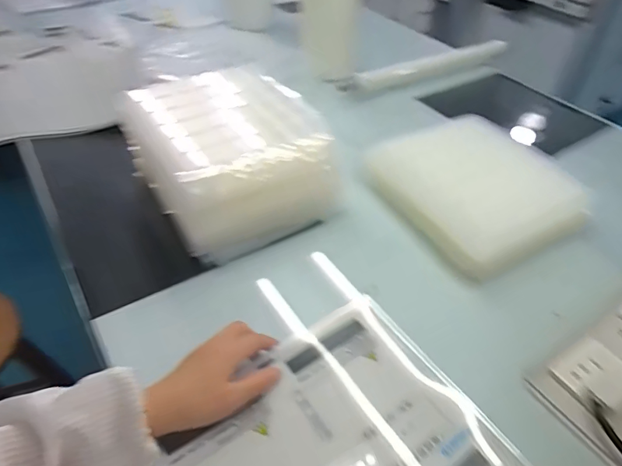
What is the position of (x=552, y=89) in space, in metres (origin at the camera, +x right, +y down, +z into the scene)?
(1.320, -0.785, 2.357)

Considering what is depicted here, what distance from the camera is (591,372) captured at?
0.50m

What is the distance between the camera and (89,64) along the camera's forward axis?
1.20m

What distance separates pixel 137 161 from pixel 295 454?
23.15 inches

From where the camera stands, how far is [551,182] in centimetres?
71.7

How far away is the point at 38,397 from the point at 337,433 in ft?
0.85

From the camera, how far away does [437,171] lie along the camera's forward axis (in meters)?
0.74

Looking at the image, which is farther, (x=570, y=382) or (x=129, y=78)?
(x=129, y=78)

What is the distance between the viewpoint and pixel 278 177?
63.5 cm

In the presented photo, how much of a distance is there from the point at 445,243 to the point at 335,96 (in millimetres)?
439

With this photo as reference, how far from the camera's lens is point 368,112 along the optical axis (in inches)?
42.06

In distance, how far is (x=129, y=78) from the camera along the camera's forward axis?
1.20 metres

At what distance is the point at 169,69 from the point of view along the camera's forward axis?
45.57 inches

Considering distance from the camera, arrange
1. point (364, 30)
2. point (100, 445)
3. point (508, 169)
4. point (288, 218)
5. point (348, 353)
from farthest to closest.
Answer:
point (364, 30)
point (508, 169)
point (288, 218)
point (348, 353)
point (100, 445)

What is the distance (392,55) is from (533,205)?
92.5 centimetres

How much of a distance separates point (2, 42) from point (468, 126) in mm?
1167

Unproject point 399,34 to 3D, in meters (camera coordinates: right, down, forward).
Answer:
(0.280, -0.630, 1.406)

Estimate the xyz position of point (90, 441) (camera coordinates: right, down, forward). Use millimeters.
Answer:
(-173, 165, 369)

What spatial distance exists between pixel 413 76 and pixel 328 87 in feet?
0.67

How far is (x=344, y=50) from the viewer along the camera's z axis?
4.707ft

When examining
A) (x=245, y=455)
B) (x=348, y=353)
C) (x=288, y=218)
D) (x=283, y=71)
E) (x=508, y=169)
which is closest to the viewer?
(x=245, y=455)

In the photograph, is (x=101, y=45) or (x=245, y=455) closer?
(x=245, y=455)
